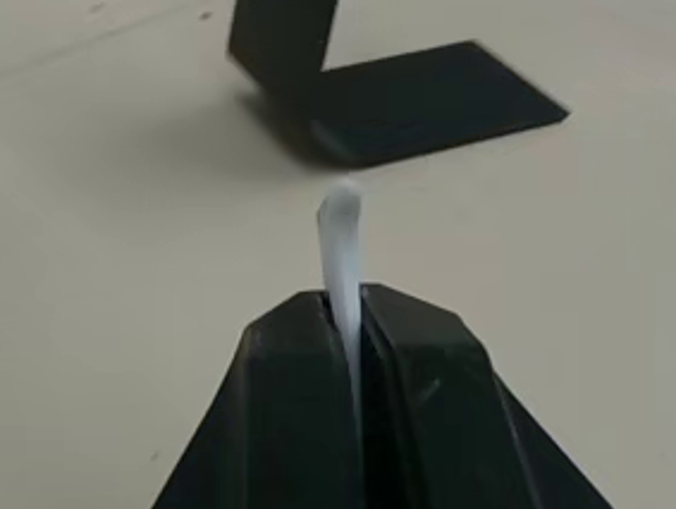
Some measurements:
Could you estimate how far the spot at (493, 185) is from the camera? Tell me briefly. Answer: I'd estimate 30.8 cm.
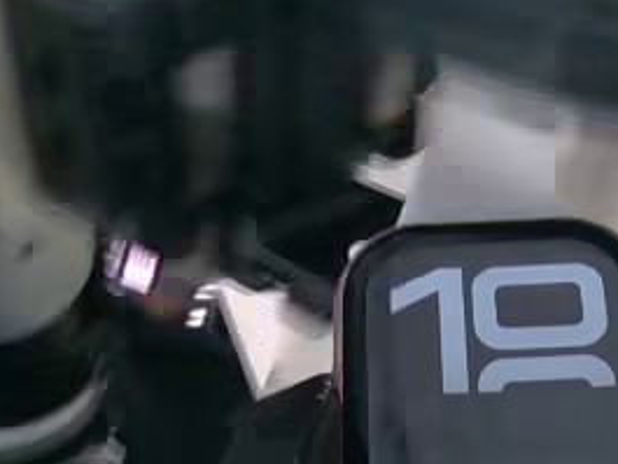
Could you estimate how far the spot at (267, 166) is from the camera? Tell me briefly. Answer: I'd estimate 12.8 cm.
